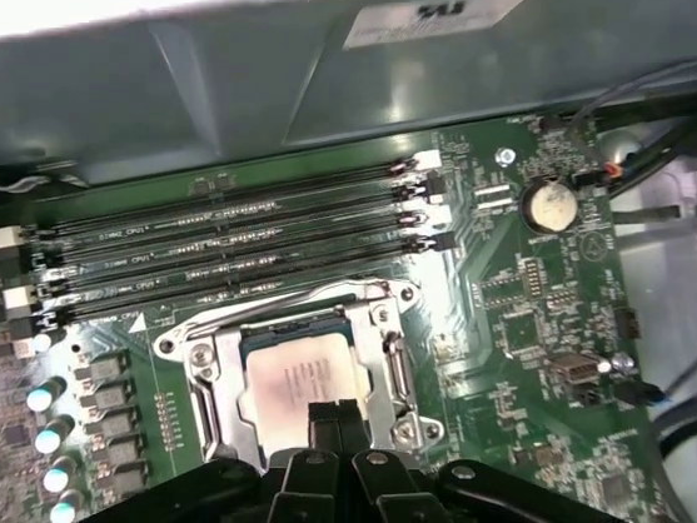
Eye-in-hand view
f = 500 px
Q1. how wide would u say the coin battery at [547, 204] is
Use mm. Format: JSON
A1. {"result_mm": 23}

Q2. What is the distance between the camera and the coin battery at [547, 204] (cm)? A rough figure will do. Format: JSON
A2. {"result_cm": 20}

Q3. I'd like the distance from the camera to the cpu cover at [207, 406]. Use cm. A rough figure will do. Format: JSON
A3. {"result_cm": 18}

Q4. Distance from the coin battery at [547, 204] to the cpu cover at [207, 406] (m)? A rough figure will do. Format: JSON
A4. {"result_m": 0.15}

